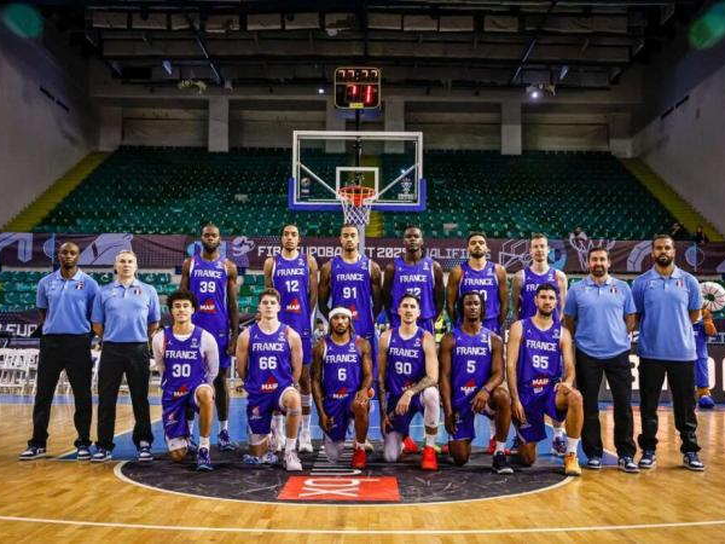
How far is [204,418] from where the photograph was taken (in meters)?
5.97

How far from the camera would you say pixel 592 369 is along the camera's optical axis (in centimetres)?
626

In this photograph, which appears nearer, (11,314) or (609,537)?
(609,537)

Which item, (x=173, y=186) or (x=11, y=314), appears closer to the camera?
(x=11, y=314)

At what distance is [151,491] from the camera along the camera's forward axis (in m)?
5.14

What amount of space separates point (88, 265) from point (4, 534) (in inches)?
616

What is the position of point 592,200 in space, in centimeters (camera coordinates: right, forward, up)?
(786, 2496, 245)

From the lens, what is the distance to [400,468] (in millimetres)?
6090

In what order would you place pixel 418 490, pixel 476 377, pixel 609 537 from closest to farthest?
pixel 609 537, pixel 418 490, pixel 476 377

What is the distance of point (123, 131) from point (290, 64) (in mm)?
8497

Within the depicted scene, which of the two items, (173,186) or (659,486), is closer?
(659,486)

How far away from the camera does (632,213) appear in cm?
2376

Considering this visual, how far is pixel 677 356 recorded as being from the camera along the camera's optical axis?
6.29 metres

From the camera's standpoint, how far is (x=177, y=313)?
6.24m

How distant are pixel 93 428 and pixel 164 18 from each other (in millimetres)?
16588

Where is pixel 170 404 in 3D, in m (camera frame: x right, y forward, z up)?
(-1.62, 6.25, -1.12)

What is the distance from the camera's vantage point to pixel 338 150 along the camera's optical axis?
1145 inches

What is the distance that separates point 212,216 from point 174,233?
9.41ft

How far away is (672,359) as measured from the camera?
630 centimetres

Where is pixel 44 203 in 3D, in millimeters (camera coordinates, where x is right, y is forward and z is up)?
(-10553, 24486, 2264)

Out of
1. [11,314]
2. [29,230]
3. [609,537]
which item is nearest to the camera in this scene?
[609,537]

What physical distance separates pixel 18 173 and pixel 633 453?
72.5ft

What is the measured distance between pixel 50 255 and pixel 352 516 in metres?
16.4
